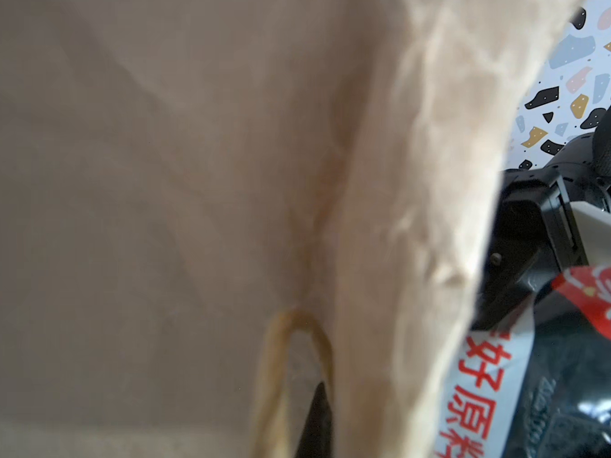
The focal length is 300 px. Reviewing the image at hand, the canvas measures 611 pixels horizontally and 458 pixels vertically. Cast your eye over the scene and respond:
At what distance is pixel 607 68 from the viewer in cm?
48.5

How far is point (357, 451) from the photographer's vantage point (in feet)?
0.23

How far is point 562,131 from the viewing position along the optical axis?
56.5 centimetres

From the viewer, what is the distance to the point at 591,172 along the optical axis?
175mm

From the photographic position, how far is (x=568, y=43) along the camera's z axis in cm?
49.7

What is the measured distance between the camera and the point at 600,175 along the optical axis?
0.17 metres

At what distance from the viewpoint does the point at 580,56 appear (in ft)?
1.63

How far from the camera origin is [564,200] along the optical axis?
13.9 cm

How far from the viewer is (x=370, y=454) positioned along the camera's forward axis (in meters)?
0.07
